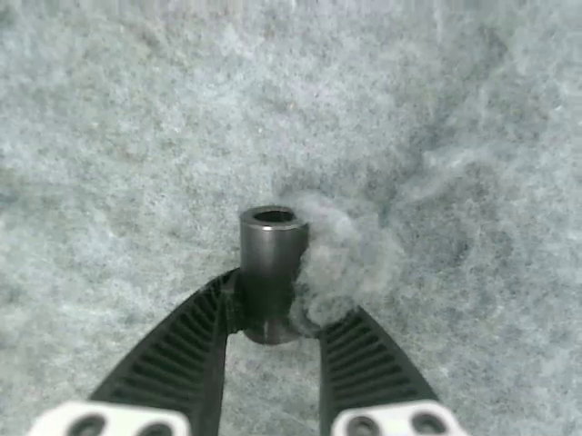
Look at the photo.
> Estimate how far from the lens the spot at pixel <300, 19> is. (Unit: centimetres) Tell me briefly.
13.0 cm from the camera.
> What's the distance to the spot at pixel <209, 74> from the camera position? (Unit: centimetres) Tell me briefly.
About 12.9 cm from the camera.
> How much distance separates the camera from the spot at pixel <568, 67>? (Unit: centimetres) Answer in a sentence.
That's 13.6 cm.
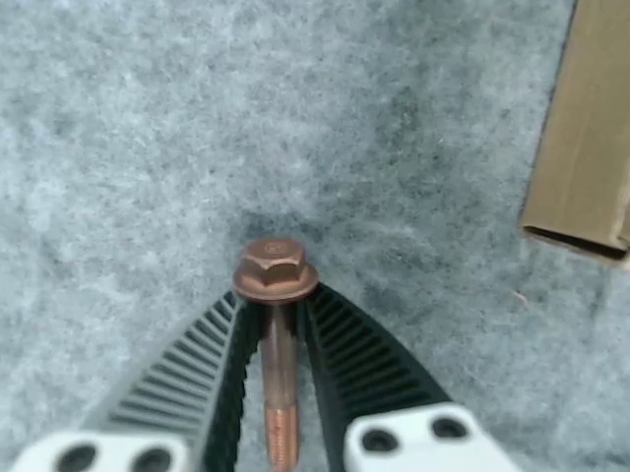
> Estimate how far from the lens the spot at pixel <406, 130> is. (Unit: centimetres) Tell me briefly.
13.8 cm from the camera.
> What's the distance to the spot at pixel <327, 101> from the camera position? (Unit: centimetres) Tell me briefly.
About 13.5 cm from the camera.
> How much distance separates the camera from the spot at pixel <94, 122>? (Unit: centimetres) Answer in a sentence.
That's 12.9 cm.
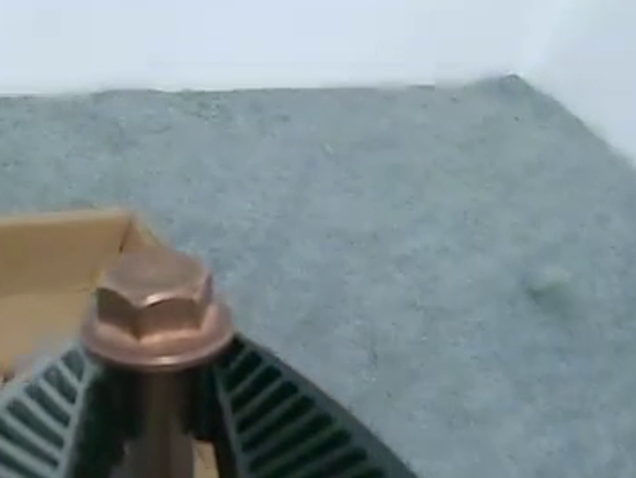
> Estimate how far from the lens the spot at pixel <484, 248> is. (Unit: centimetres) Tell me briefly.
49.7 cm from the camera.
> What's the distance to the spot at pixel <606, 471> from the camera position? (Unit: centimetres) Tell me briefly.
About 38.0 cm from the camera.
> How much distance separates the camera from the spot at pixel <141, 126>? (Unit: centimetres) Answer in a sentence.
That's 46.4 cm.
